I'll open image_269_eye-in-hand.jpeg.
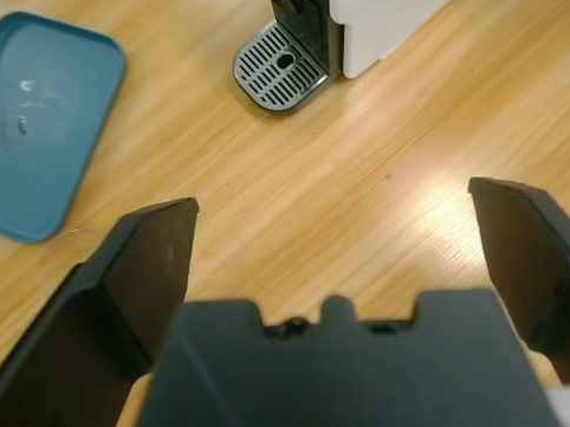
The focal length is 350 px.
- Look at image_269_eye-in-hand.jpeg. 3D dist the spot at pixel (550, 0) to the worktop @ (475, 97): 14.8 cm.
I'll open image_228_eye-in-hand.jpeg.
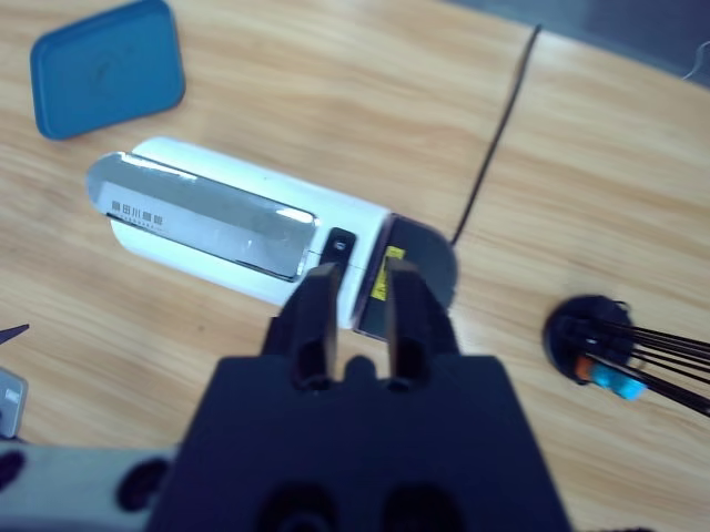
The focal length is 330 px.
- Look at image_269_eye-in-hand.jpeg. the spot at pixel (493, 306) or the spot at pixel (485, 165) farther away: The spot at pixel (485, 165).
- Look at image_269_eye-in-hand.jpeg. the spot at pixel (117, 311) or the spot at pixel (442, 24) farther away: The spot at pixel (442, 24).
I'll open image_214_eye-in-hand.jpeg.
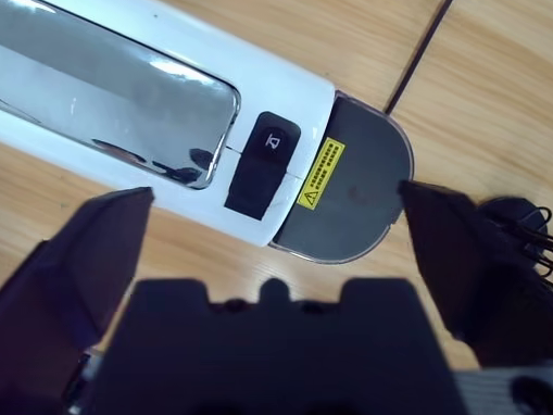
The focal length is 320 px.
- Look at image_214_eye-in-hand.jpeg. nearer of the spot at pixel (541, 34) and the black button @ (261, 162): The black button @ (261, 162).
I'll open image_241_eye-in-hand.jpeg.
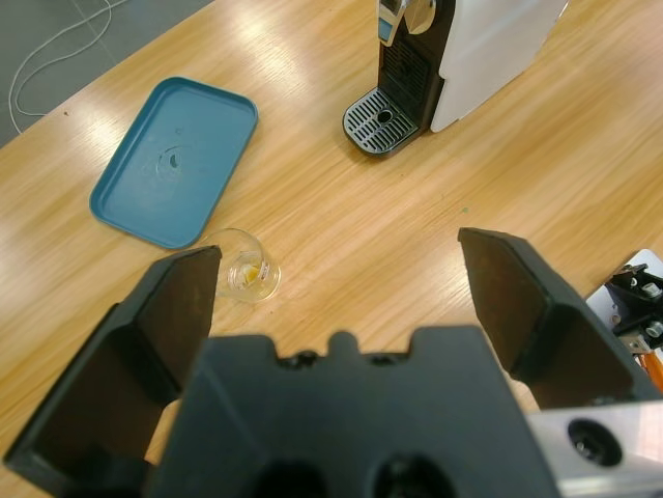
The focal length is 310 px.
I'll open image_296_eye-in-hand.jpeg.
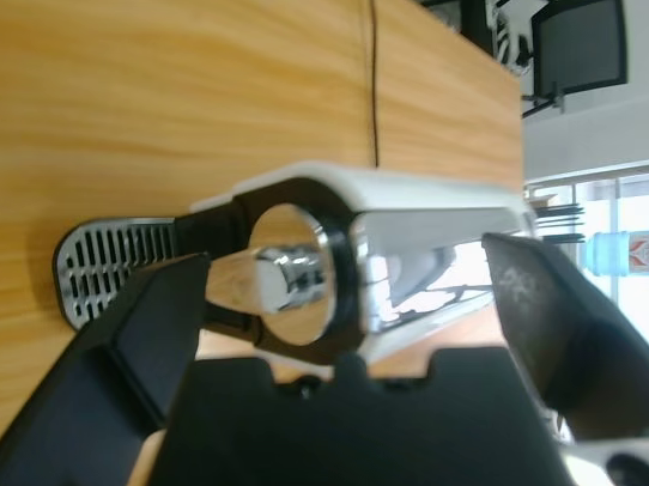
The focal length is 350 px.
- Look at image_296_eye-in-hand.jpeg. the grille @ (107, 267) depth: 24.1 cm.
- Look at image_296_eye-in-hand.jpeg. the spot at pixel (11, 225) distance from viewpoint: 22.8 cm.
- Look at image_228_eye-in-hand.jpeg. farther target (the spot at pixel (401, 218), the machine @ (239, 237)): The spot at pixel (401, 218).
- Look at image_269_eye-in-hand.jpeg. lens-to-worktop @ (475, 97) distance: 36.5 cm.
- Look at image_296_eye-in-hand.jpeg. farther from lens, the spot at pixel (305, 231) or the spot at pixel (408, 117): The spot at pixel (408, 117).
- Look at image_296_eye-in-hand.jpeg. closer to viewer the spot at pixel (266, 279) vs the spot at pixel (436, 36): The spot at pixel (266, 279).
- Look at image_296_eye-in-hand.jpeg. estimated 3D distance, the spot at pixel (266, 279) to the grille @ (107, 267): 15.6 cm.
